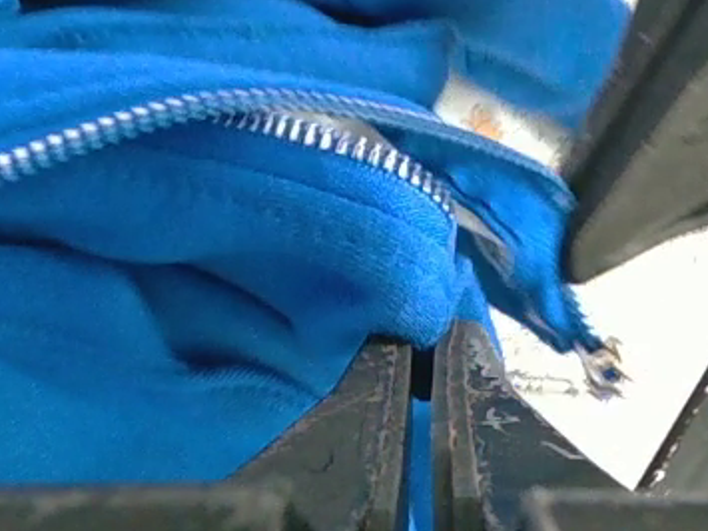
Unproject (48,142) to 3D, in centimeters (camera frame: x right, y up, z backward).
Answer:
(-5.3, 2.2, -15.6)

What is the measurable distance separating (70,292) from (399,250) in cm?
9.2

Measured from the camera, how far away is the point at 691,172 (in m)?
0.164

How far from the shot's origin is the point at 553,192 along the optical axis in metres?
0.162

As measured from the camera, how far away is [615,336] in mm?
361

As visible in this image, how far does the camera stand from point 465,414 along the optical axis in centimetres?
9.7

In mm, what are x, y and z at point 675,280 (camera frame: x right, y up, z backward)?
(150, -6, -391)

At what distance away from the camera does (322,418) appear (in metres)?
0.097

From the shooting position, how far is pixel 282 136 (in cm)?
15.2

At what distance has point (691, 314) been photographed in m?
0.392

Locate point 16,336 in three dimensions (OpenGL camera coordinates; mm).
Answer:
(-73, -15, -196)

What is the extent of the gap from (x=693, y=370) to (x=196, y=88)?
30.4 cm

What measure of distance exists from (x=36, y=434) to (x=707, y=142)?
157 mm

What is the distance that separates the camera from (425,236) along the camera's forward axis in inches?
5.39

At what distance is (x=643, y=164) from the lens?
0.155 metres
